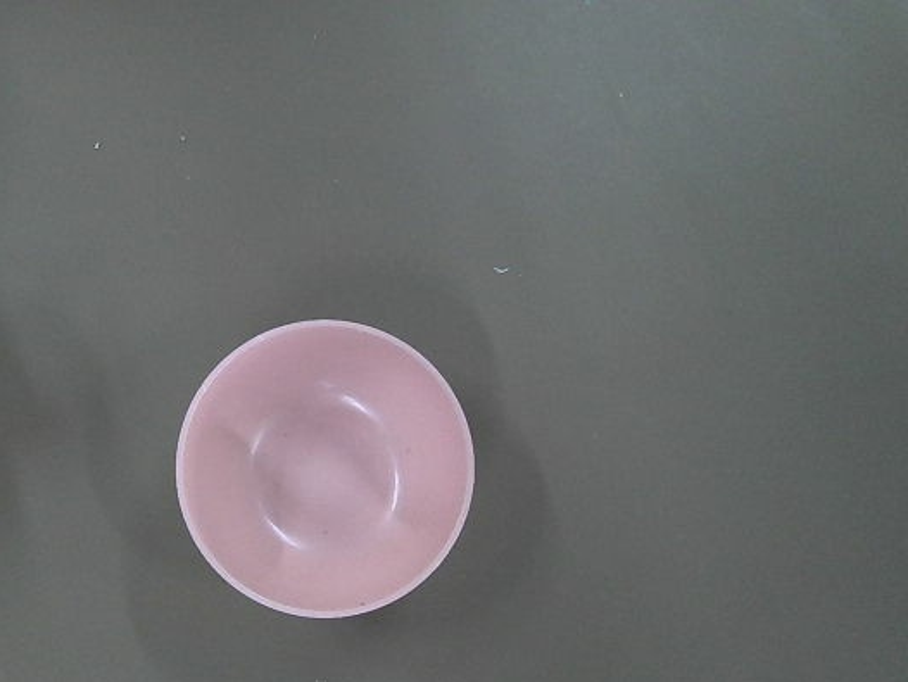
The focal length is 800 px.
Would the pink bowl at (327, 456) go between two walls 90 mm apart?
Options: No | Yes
No
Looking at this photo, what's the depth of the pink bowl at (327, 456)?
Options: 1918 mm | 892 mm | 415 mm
415 mm
